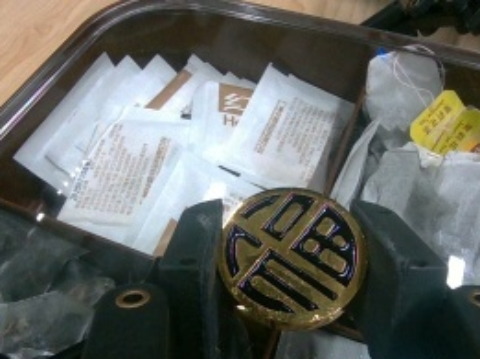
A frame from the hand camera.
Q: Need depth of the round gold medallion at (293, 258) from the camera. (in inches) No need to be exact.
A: Around 4 in.
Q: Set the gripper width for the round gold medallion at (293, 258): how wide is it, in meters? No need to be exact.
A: About 0.03 m, judging by the image.
